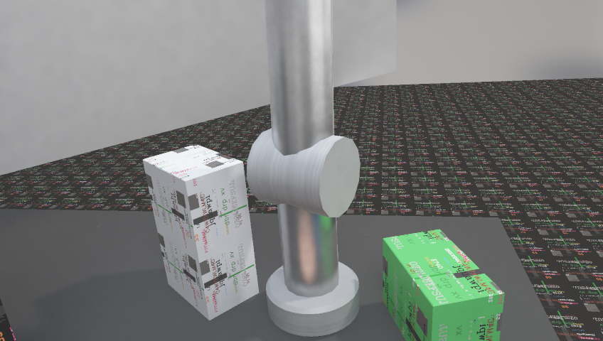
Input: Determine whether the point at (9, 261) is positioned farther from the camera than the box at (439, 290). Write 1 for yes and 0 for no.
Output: 1
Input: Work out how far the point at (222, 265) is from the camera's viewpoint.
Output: roughly 47.6 cm
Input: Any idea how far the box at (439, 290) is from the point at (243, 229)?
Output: roughly 21.0 cm
